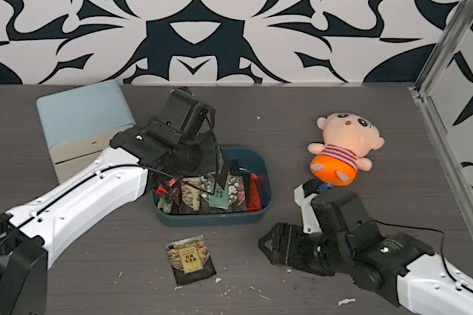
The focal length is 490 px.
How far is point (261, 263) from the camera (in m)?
0.930
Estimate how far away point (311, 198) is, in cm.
68.6
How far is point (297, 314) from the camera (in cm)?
87.4
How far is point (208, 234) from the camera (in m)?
0.963
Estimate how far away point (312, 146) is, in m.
1.049
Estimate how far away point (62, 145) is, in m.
0.906
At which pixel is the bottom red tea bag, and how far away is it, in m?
(254, 205), 0.996 m
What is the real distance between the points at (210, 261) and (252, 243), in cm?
9.3
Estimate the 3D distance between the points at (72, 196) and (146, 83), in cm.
74.9
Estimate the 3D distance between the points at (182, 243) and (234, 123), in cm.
38.9
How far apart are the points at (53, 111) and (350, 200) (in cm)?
58.6
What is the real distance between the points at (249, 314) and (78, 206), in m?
0.482
